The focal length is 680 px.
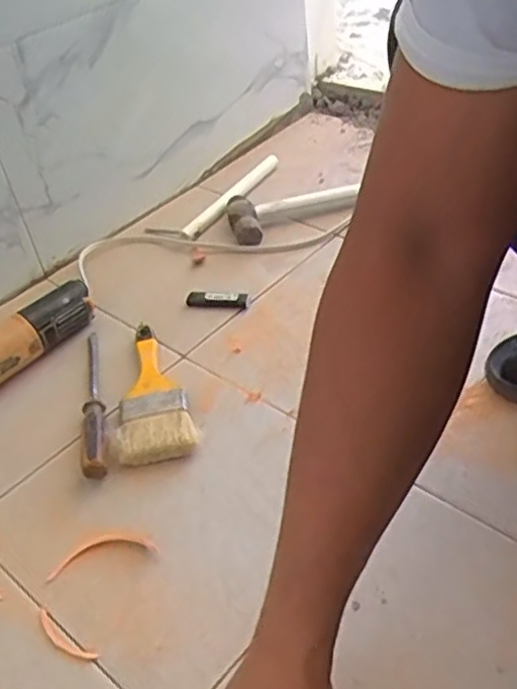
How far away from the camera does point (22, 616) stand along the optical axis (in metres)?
0.571

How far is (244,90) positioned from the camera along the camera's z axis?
112.4 cm

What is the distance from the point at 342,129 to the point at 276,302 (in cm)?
46.1

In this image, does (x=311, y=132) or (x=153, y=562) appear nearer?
(x=153, y=562)

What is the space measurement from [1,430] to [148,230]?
0.444 metres

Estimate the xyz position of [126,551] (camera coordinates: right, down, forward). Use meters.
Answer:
(-0.120, 0.187, 0.612)

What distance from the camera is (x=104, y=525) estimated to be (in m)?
0.637

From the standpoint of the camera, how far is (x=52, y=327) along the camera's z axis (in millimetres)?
814

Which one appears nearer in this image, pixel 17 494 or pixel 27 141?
pixel 17 494

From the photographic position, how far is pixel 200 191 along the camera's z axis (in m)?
1.134

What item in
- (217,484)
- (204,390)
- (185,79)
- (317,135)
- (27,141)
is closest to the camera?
(217,484)

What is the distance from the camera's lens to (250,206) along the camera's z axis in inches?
39.63

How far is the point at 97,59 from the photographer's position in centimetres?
92.1

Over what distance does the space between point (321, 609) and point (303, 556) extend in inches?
1.25

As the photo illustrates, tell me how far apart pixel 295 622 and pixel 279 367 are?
42.1 cm

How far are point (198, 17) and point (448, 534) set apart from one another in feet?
2.596

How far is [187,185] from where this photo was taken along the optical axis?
1111 mm

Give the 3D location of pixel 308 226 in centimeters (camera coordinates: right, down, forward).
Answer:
(7.0, -16.5, 97.1)

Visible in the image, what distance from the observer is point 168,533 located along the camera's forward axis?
2.037ft

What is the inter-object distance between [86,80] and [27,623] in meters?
0.687

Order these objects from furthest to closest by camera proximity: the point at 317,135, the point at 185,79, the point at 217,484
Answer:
the point at 317,135 → the point at 185,79 → the point at 217,484

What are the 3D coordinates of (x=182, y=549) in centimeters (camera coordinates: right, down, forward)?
(-6.9, 18.4, 60.7)

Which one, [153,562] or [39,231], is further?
[39,231]
